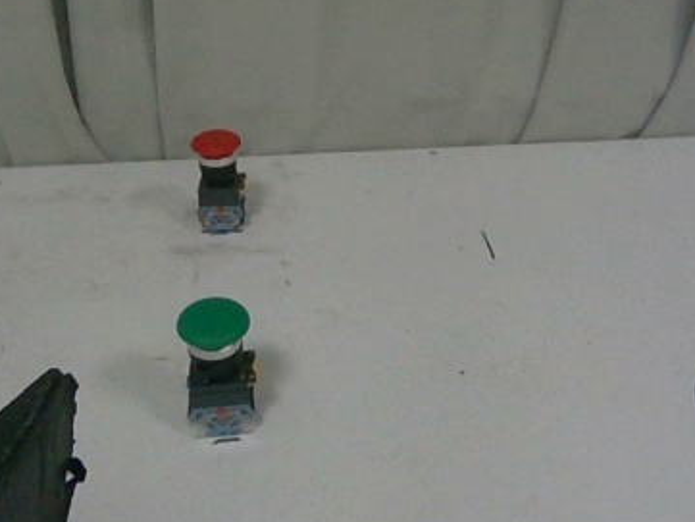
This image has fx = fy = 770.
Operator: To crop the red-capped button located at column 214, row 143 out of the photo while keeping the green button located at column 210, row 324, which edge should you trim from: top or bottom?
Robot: top
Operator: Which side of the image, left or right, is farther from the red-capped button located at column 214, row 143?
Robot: right
